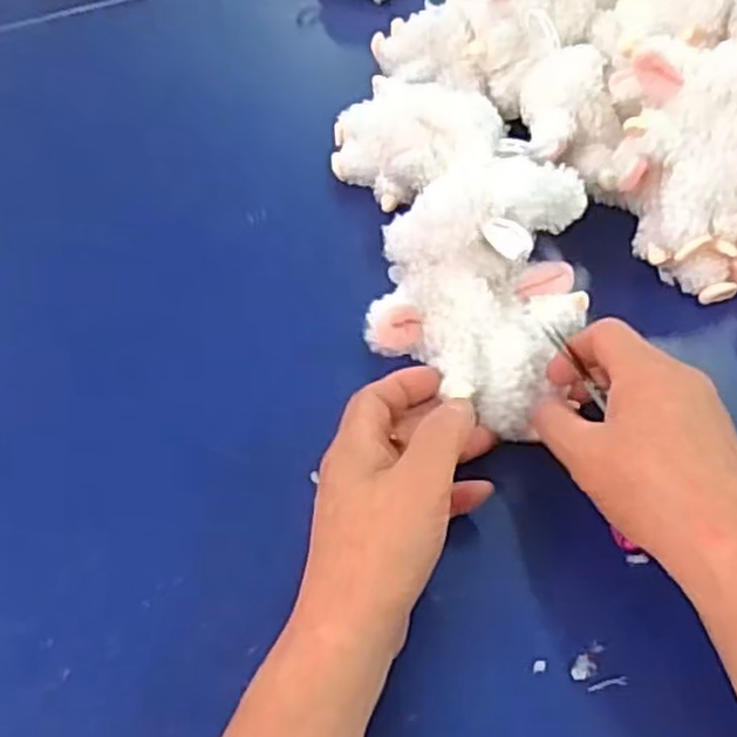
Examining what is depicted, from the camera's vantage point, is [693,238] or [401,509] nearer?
[401,509]

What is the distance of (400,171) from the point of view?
51.7cm

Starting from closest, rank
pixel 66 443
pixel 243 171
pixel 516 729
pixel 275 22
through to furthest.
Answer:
pixel 516 729 → pixel 66 443 → pixel 243 171 → pixel 275 22

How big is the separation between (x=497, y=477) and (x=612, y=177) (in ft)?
0.666

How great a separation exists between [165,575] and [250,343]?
0.494 feet

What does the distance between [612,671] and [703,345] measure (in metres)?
0.210

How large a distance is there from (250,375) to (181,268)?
10.2cm

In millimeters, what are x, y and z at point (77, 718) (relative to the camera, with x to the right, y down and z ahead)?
(-132, 160, 367)

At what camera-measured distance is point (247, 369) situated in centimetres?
48.2

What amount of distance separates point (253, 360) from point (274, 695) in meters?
0.225

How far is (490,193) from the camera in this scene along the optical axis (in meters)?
0.416

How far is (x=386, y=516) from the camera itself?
328mm

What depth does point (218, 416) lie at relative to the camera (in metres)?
0.462

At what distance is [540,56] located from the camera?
0.542m

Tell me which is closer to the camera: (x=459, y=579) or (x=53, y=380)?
(x=459, y=579)

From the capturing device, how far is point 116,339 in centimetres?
49.8

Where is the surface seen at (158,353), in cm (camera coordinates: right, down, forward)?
(-12.5, -0.9, 49.1)

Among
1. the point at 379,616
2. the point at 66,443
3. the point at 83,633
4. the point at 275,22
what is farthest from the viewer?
the point at 275,22

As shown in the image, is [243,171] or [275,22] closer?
[243,171]

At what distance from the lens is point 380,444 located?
1.203 feet

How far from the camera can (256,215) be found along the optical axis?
0.565 metres

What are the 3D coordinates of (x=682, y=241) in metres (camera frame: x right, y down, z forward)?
(0.178, -0.071, 0.465)

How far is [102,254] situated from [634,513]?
37.3cm
